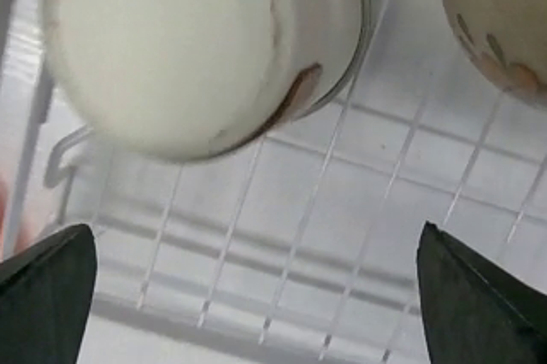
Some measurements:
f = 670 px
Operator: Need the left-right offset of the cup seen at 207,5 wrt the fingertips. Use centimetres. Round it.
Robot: Maybe 1 cm to the left.
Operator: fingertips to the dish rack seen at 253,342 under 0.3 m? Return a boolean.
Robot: true
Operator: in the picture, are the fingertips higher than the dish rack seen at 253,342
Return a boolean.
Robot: True.
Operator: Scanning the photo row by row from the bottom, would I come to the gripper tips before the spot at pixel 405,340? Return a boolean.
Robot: False.
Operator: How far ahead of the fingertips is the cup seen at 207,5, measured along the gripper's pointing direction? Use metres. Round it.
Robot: That'd be 0.04 m.
